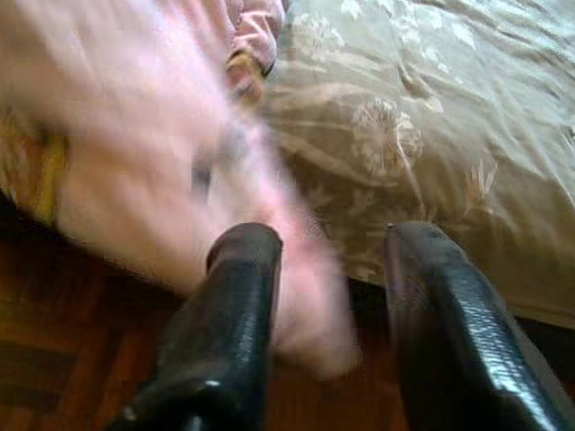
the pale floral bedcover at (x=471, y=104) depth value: 53 centimeters.
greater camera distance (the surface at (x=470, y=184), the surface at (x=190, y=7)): The surface at (x=470, y=184).
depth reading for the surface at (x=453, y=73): 54 centimeters.
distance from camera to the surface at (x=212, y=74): 37 centimeters.
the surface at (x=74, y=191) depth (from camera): 28 centimeters.
